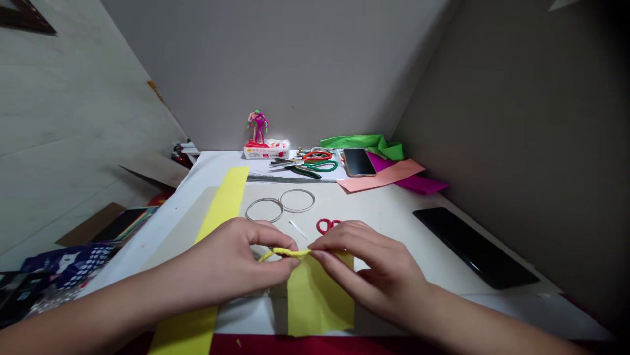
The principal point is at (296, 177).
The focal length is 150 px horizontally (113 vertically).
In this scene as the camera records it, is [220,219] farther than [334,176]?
No

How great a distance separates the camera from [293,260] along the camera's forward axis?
0.491ft

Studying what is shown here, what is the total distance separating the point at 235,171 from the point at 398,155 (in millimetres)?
524

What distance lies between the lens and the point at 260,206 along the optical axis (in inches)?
13.62

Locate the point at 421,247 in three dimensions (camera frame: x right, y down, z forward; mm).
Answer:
(215, 159, 263)

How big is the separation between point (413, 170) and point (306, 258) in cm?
44.3

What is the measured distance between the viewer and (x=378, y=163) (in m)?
0.492

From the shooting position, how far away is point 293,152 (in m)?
0.623

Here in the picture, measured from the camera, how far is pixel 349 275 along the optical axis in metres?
0.135

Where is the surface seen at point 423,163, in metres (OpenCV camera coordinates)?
(0.367, -0.054, 0.440)

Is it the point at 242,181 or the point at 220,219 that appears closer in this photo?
the point at 220,219

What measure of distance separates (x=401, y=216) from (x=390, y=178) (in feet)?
0.508

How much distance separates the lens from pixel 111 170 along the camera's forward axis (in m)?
1.145

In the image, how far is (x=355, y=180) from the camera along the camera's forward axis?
1.427 ft

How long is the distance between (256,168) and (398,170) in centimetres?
43.9

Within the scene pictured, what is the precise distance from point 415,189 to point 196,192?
562 mm

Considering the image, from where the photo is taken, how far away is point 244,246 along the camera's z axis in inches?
5.22

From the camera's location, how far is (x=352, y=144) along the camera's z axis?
59.2 cm

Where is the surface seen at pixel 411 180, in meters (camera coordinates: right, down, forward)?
(0.305, 0.010, 0.407)

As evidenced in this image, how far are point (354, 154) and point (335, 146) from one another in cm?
23.9
